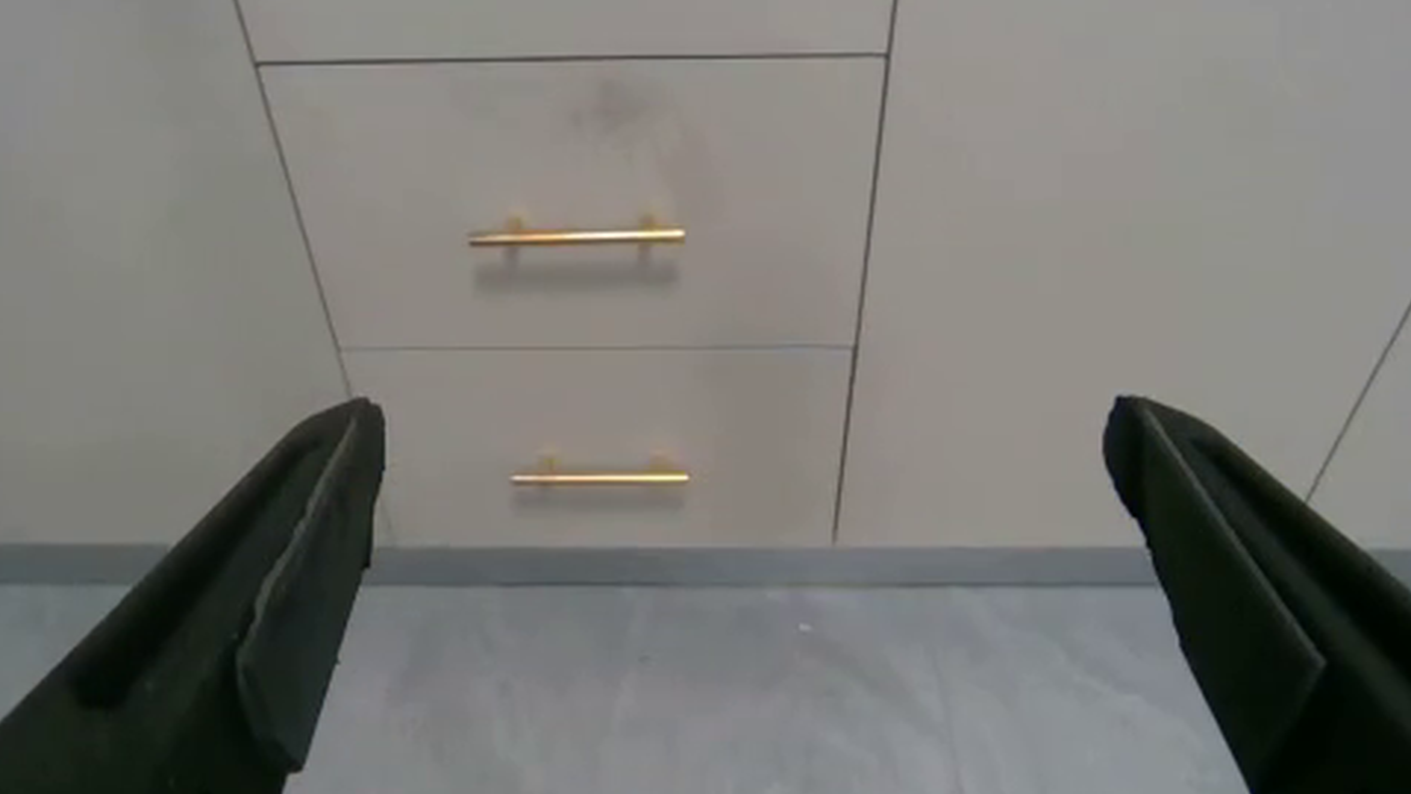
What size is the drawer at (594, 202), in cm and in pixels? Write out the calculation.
Actual size ≈ 42.1 cm
Opposite edges: (301, 202), (868, 202)
Size in the image = 868 − 301 = 567 px
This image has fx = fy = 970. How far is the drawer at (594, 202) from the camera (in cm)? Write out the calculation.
Distance from the camera = focal length × actual size ÷ size in the image = 970 × 42.1 ÷ 567 = 72.0 cm
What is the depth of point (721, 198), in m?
0.717
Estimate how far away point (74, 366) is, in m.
0.820
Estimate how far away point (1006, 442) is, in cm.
88.6
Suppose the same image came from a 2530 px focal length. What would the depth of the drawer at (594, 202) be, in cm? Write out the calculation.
Distance from the camera = focal length × actual size ÷ size in the image = 2530 × 42.1 ÷ 567 = 187.9 cm
